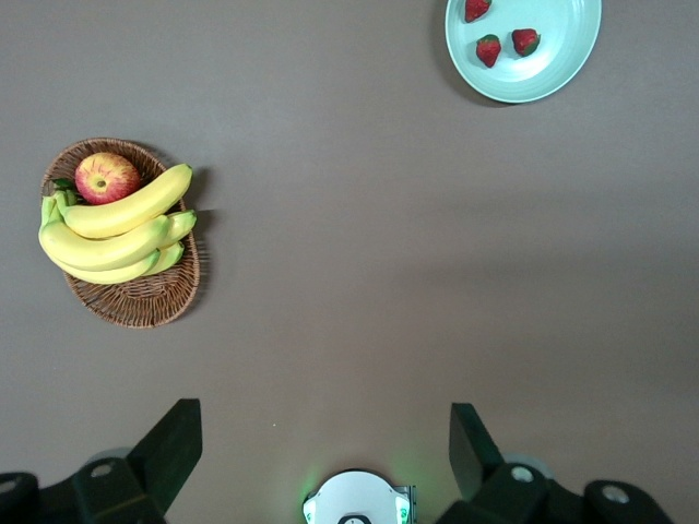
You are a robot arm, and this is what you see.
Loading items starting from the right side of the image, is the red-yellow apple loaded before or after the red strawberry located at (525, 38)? After
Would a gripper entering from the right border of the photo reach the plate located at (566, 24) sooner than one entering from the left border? Yes
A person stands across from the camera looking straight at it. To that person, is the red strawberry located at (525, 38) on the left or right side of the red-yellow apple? Left
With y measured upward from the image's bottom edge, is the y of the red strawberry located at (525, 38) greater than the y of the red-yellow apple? Yes
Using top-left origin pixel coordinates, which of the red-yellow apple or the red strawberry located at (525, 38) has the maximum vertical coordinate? The red-yellow apple
